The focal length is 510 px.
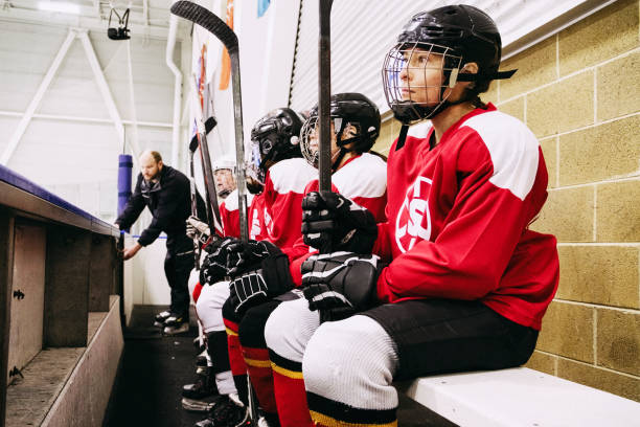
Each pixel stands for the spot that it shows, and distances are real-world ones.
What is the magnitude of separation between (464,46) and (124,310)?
3.93 meters

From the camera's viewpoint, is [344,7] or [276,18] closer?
[344,7]

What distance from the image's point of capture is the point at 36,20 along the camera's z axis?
1083 centimetres

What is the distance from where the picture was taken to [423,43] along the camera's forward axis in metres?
1.21

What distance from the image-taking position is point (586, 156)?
1533mm

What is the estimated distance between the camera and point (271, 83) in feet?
14.1

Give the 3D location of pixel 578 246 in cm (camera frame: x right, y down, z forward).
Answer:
(80, 10, 157)

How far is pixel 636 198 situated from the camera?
136 centimetres

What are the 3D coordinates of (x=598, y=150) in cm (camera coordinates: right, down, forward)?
(82, -19, 149)

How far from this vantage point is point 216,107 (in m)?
6.68

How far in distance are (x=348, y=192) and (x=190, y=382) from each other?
69.5 inches

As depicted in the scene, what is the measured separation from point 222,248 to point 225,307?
26 cm

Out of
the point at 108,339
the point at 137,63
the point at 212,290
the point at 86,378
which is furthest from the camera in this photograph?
the point at 137,63

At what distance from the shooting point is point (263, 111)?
14.5 feet

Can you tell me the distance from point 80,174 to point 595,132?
1137 centimetres

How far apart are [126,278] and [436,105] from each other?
4.14 metres

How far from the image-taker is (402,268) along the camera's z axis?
1.02 meters

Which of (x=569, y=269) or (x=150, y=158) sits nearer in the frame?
(x=569, y=269)

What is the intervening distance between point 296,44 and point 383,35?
71.6 inches

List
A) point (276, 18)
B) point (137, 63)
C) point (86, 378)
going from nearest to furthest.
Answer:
1. point (86, 378)
2. point (276, 18)
3. point (137, 63)

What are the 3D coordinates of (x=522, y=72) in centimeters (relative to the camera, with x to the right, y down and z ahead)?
(72, -50, 180)

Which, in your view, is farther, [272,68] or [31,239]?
[272,68]

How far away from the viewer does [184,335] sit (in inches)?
169
